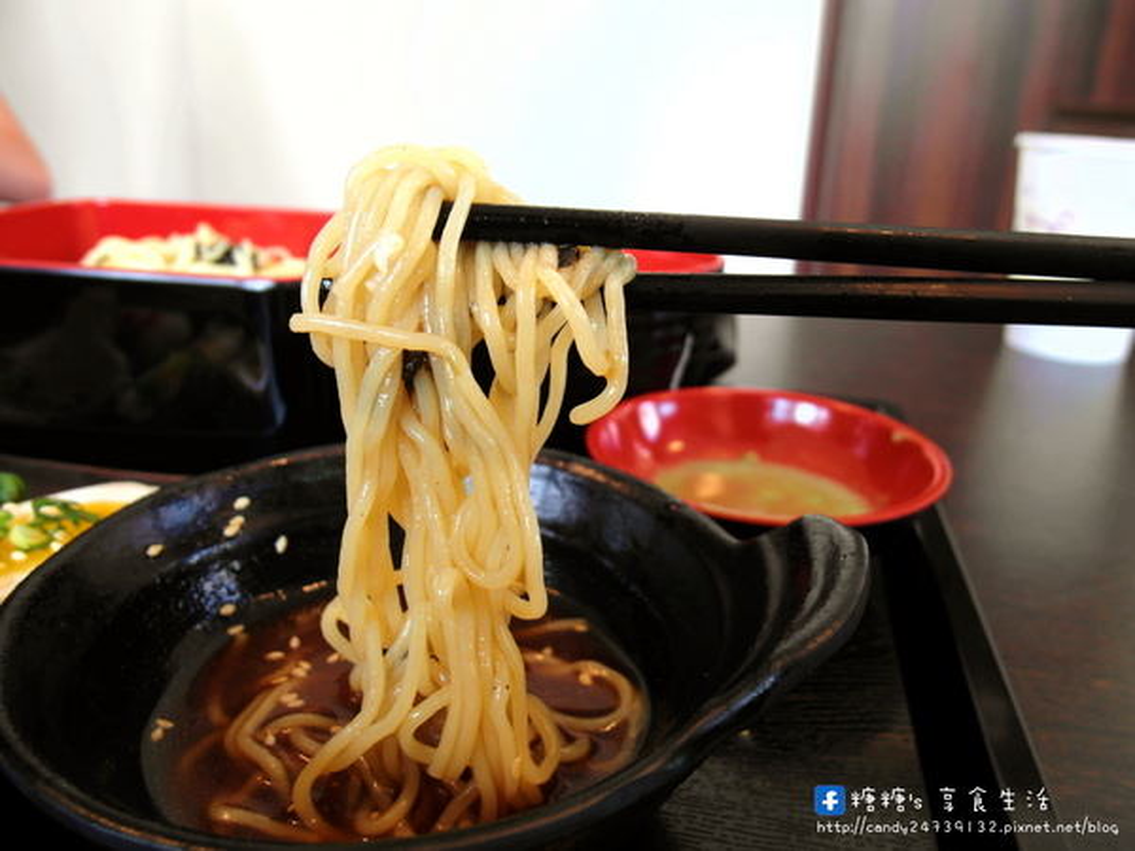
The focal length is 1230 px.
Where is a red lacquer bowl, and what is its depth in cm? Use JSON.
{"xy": [772, 456], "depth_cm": 36.6}
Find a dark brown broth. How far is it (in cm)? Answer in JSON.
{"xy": [326, 691], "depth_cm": 26.8}
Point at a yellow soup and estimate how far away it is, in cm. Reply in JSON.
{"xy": [759, 488], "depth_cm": 35.1}
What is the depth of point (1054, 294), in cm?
22.4
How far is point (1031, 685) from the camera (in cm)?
28.0
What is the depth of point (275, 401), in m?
0.35
